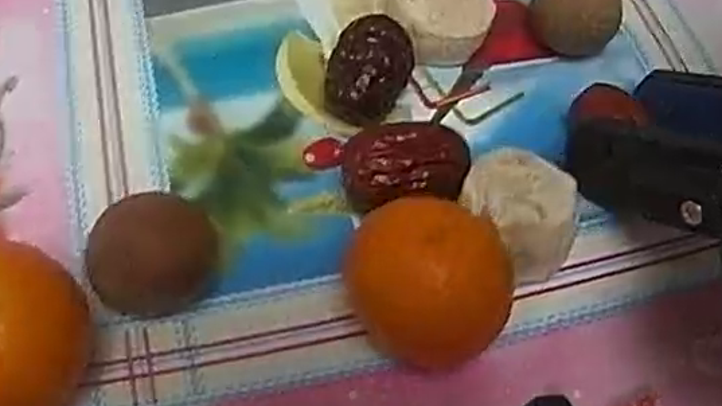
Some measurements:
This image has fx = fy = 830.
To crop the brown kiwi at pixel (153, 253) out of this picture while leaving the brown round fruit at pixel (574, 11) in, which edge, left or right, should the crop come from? left
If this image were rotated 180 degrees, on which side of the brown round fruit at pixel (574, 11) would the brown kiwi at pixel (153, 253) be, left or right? right
